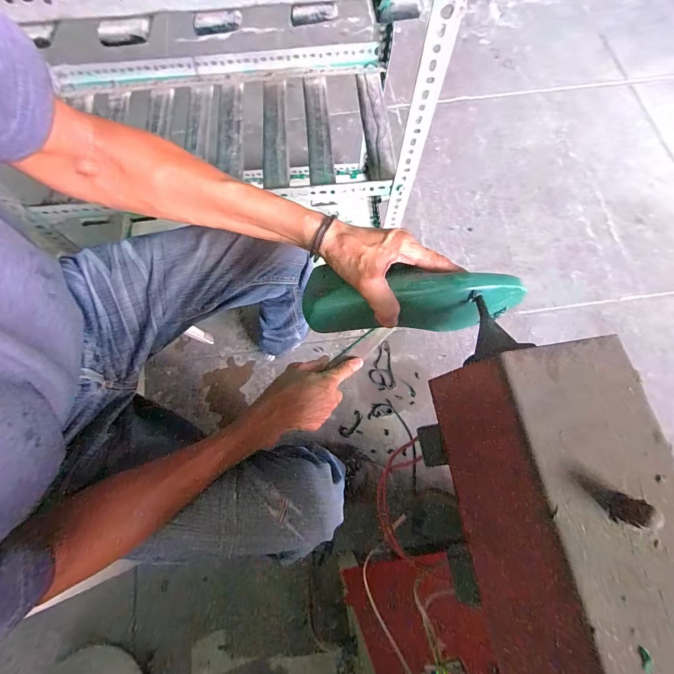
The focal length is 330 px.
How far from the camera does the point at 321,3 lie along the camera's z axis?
375 millimetres

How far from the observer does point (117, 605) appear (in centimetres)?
87.7

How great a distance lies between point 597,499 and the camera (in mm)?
186

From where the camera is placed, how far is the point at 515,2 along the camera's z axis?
145.9 centimetres

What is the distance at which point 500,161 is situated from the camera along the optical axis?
1182 mm

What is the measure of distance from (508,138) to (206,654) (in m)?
1.789

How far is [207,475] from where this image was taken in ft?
1.183

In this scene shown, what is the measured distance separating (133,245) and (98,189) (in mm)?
166

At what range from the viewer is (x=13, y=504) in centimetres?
27.4

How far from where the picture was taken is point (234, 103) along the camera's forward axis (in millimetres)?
749

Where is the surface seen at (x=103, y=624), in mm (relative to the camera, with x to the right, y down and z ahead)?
(-588, 723, 828)

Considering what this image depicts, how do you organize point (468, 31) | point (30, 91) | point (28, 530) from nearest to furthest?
point (30, 91), point (28, 530), point (468, 31)

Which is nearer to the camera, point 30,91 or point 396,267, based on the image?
point 30,91

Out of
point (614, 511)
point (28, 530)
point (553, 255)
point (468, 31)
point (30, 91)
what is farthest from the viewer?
point (468, 31)

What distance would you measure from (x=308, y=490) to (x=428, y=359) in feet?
2.157

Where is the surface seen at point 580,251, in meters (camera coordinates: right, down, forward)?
(0.781, -0.275, 1.054)

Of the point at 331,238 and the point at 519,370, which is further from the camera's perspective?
the point at 331,238

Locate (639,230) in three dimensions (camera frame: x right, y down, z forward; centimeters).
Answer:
(97.6, -34.2, 105.9)

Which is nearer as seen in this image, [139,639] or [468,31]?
[139,639]

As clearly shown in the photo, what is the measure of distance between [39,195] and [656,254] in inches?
63.09

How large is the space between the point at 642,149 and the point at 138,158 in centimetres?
163.2

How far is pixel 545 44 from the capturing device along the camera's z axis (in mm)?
1381

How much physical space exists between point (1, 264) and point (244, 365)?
729 millimetres
